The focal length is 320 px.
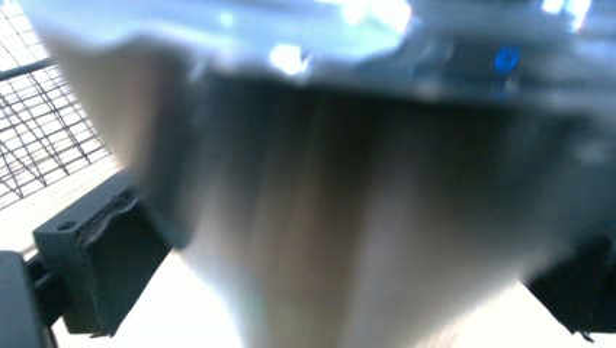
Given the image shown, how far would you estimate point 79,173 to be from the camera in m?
0.205

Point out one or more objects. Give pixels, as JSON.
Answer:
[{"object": "cup", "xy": [349, 202]}]

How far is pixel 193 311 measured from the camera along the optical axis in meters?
0.156

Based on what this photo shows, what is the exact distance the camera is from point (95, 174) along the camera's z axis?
0.672 ft

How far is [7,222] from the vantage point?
0.182 meters

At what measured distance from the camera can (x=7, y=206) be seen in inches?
7.41

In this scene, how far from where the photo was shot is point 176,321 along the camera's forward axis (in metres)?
0.152

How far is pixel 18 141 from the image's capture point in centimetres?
22.1

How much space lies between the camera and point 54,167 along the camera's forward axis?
20.7 centimetres
